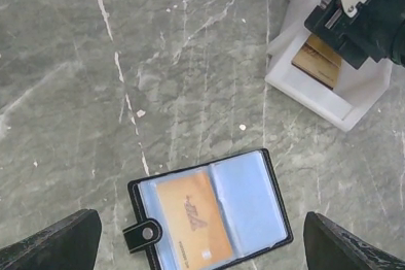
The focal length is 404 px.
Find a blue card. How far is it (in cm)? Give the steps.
Location: (249, 211)
Opposite edges: (235, 157), (263, 248)
Span in the image = sqrt((263 - 235)^2 + (248 - 157)^2) = 95 px
Actual span ≈ 9.5 cm
Depth = focal length * actual span / span in the image = 404 * 9.5 / 95 = 40.4 cm
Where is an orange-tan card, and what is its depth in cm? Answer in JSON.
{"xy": [194, 225], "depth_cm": 37.5}
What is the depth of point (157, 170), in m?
0.380
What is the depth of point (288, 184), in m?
0.446
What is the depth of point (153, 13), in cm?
41.3
